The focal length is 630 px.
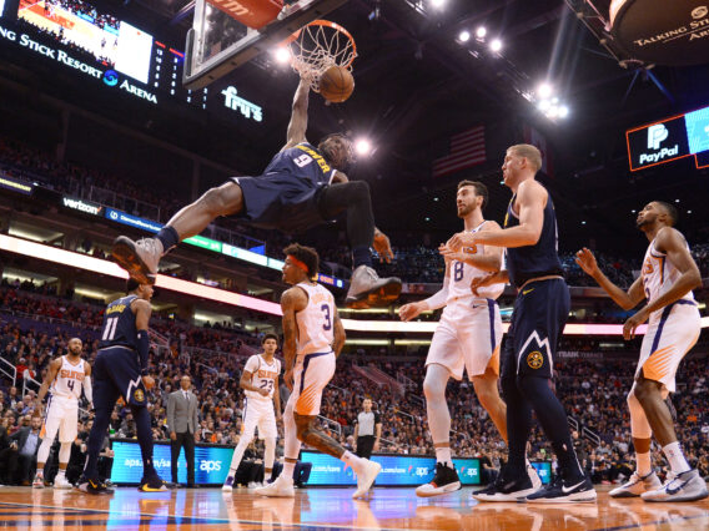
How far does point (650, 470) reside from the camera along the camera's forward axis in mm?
4897

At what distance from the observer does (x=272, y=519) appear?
8.89 ft

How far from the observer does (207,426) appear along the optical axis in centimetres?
1339

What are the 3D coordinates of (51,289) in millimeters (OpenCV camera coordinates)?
(-11484, 923, 23906)

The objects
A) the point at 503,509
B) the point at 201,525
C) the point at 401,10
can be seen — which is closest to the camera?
the point at 201,525

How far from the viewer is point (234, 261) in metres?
28.2

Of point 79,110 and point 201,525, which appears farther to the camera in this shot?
point 79,110

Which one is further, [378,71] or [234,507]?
[378,71]

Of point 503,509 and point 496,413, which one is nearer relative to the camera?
point 503,509

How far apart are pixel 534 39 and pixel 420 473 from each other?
16944 millimetres

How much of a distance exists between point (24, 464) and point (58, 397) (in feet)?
5.01

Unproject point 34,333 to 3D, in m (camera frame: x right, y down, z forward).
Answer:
(-9.54, 2.03, 18.77)

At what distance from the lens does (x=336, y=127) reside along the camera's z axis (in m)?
27.1

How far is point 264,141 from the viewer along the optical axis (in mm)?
29064

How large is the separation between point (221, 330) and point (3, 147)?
1126cm

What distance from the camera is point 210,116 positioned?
23.6 meters

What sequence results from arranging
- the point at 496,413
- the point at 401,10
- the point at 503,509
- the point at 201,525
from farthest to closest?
the point at 401,10 > the point at 496,413 > the point at 503,509 > the point at 201,525

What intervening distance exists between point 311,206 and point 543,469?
14.8m

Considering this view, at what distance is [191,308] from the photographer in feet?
98.7

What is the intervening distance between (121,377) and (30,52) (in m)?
17.3

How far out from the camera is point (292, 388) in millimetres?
5362

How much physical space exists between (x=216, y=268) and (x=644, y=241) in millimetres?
24909

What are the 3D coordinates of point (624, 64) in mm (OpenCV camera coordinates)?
(6457, -4816, 14998)
